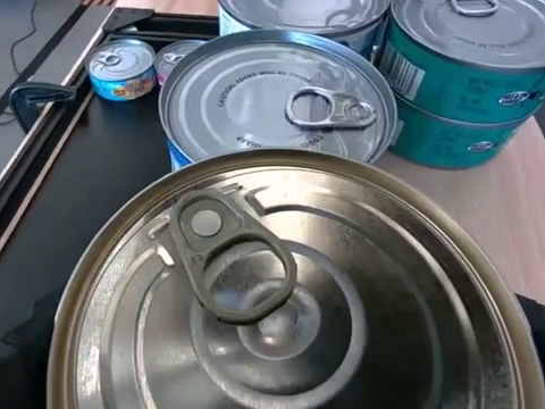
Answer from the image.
What is the remaining forward travel for the fingers to reach the pull-tab lid at pixel (493, 33)? About 3.2in, forward only.
Move the jaws to point at the silver-lidded tin at pixel (346, 21): how far each way? It needs 1.6in right and 3.1in up.
What is the full left/right, up/down, forward/back move of the jaws toward the silver tin at pixel (233, 83)? 0.5in left, 2.0in up and 2.1in forward from the fingertips.
Vertically, in the tool's frame, how far is it from the tool tip's line to the pull-tab lid at pixel (493, 33)? Approximately 2.9in up.
Is the gripper going to be short of the blue-labelled tin at pixel (478, 57) even after moving 1.1in in the direction it points? Yes.
wrist camera vertical offset from the gripper axis to the blue-labelled tin at pixel (478, 57) About 2.5in up.
